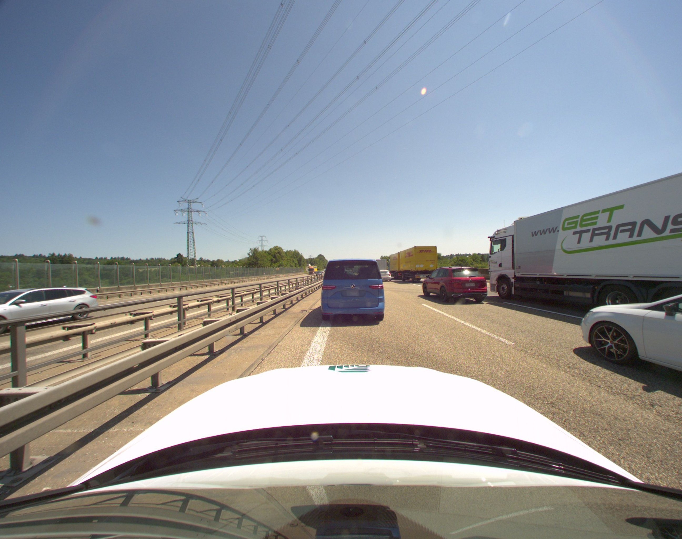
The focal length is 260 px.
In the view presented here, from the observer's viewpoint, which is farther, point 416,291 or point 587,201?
point 416,291

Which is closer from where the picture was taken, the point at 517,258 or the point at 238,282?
the point at 517,258

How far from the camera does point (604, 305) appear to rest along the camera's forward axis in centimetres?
434

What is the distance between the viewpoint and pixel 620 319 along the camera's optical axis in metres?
3.94

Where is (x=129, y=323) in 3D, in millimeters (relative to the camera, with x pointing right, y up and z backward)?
(-4892, -1233, -5761)

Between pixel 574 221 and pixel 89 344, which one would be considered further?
pixel 574 221

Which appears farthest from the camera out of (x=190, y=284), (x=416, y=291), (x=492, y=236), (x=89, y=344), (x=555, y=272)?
(x=190, y=284)

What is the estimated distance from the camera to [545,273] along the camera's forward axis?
987 cm

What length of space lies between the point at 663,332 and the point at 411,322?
464 cm

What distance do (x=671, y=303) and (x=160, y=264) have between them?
4081 cm

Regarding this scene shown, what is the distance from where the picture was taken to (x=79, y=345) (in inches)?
235

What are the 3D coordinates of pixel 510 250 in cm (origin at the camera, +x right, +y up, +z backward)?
(773, 83, -1202)

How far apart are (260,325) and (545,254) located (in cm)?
1066

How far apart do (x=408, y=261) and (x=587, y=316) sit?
26.8 metres

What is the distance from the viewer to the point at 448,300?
11.5m

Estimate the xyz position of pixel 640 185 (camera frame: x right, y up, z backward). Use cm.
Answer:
(772, 212, -668)

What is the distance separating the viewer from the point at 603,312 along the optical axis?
13.9 ft

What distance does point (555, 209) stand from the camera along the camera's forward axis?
9.37m

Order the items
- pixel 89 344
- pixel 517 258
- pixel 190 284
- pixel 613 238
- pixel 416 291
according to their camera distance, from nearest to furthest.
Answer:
pixel 89 344, pixel 613 238, pixel 517 258, pixel 416 291, pixel 190 284

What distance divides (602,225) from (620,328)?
5477 mm

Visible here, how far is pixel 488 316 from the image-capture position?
26.5 ft

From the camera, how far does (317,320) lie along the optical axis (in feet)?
25.3

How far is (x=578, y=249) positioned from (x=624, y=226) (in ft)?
4.97
